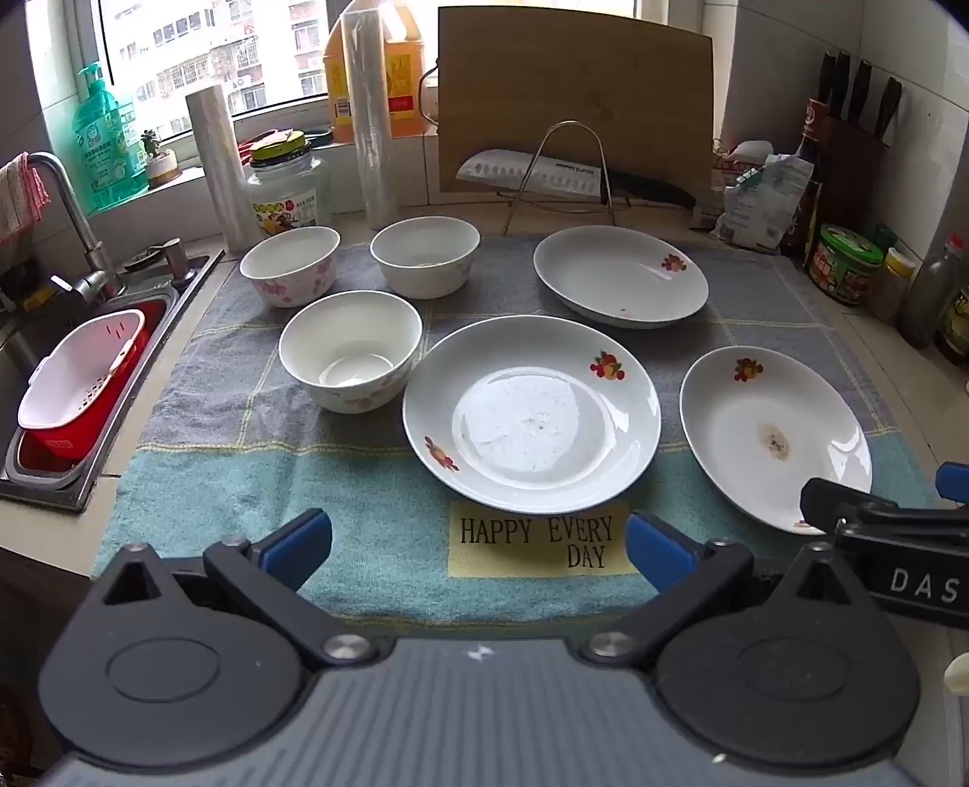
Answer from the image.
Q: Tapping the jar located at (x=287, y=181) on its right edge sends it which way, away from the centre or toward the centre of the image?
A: away from the centre
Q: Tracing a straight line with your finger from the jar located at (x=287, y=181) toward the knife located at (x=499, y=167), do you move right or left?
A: right
